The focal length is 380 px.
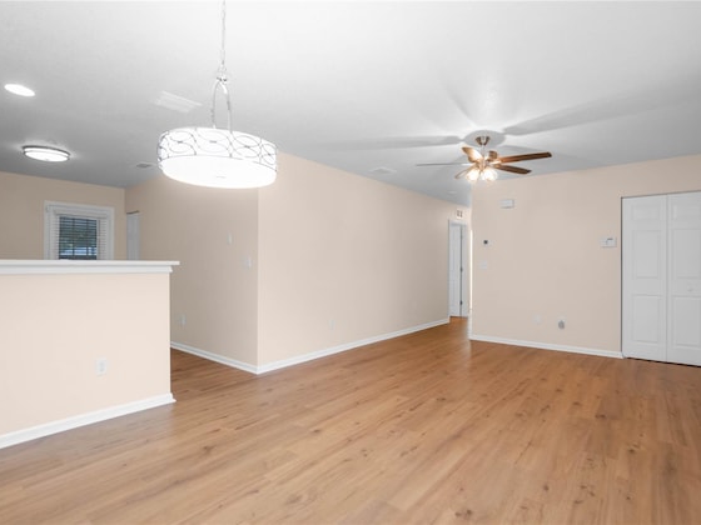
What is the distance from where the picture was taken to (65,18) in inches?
80.6

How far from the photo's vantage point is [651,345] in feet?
14.7

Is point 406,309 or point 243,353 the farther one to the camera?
point 406,309

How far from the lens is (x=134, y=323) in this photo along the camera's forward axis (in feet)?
10.5

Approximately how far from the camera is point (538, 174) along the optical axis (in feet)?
16.9

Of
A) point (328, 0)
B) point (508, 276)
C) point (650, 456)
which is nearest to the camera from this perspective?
point (328, 0)

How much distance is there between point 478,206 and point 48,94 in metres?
5.16

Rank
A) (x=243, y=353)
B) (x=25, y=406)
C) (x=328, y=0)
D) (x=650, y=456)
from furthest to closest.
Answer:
(x=243, y=353) → (x=25, y=406) → (x=650, y=456) → (x=328, y=0)

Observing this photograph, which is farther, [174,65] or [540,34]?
[174,65]

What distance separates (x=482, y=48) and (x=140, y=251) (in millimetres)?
5783

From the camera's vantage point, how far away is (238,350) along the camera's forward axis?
14.4 ft

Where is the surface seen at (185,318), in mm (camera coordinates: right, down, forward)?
(-2230, 759, 5231)

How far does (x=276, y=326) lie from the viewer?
14.2 feet

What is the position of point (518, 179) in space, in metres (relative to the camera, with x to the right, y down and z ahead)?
(2.46, -1.21, 5.38)

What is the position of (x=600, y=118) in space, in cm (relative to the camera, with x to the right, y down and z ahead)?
(216, -125, 315)

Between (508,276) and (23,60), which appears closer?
(23,60)

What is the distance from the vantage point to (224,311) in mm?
4596

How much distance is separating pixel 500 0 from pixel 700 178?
4066 millimetres

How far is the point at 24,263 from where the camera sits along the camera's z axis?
2663 millimetres

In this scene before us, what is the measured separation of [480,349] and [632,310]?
194 cm

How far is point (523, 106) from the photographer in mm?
2963

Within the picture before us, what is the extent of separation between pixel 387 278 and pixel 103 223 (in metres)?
4.78

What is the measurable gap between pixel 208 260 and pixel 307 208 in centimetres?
144
